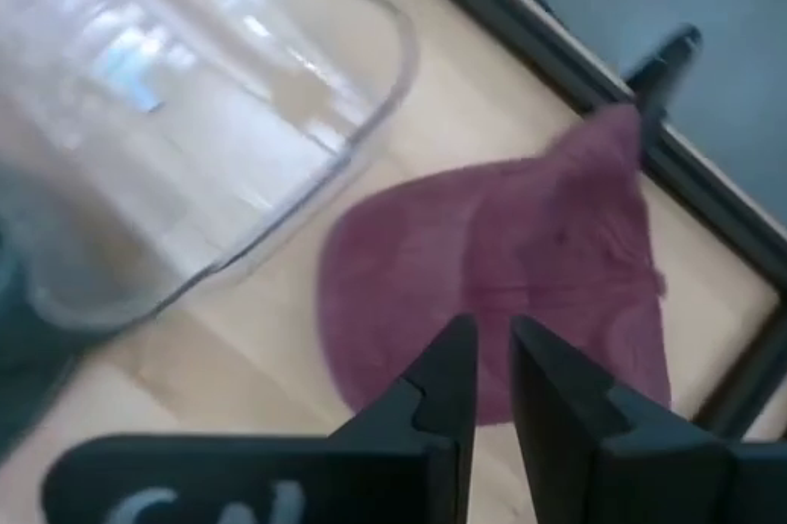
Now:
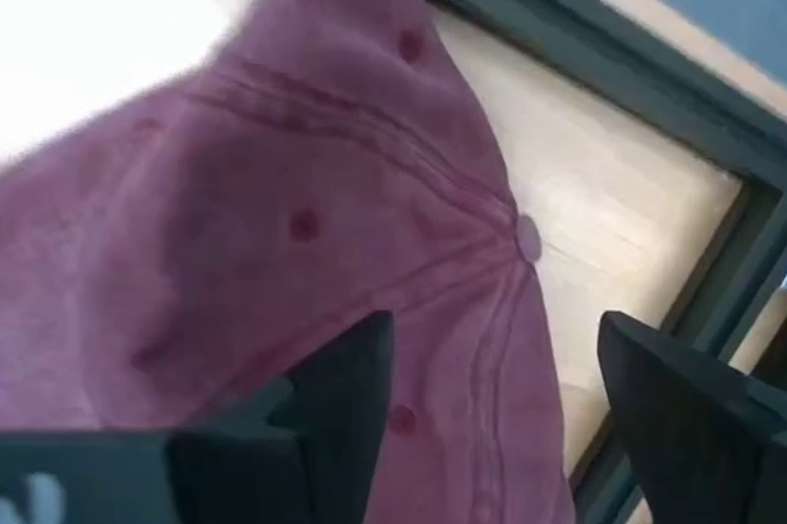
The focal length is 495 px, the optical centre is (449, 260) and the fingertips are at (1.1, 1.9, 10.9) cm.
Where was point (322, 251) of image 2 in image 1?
[564, 255]
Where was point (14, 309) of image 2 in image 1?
[429, 231]
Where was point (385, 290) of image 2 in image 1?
[583, 287]
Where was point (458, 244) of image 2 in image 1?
[624, 274]
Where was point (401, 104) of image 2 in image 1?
[619, 195]
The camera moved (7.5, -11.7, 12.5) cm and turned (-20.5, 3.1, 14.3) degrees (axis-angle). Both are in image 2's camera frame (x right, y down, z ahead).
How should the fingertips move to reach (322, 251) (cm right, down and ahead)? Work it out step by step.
In image 1: (564, 255)
Lens distortion: small
With the camera's turn undone = (564, 255) rotated by (20.5, -3.1, -14.3) degrees = (516, 44)
Disparity in y = 44 - 251 = -207 px
Pixels from centre = 44 - 260 = -216 px
Depth = (focal length × move down - pixels from centre × move ahead) / disparity = (495 × (-11.7) - (-216) × 12.5) / (-207) = (-5791.5 - (-2700)) / (-207) = -3091.5 / (-207) = 14.9 cm
Right of the camera = (x - centre x) × depth / focal length = (322 - 449) × 14.9 / 495 = -3.8 cm
Down from the camera = (y - centre y) × depth / focal length = (251 - 260) × 14.9 / 495 = -0.3 cm
Offset = (right, down, depth) - fingertips = (-3.8, -0.3, 14.9) - (1.1, 1.9, 10.9) = (-4.9, -2.2, 4.0) cm
Between the fingers? no
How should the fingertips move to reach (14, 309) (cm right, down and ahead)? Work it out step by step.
In image 1: (429, 231)
Lens distortion: small
With the camera's turn undone = (429, 231) rotated by (20.5, -3.1, -14.3) degrees = (368, 53)
Disparity in x = 368 - 14 = 354 px
Pixels from centre = 368 - 449 = -81 px
Depth = (focal length × move right - pixels from centre × move ahead) / disparity = (495 × 7.5 - (-81) × 12.5) / 354 = (3712.5 - (-1012.5)) / 354 = 4725 / 354 = 13.3 cm
Right of the camera ≈ -11.9 cm
Down from the camera ≈ 1.3 cm
Offset = (right, down, depth) - fingertips = (-11.9, 1.3, 13.3) - (1.1, 1.9, 10.9) = (-13.0, -0.6, 2.4) cm
Between the fingers? no
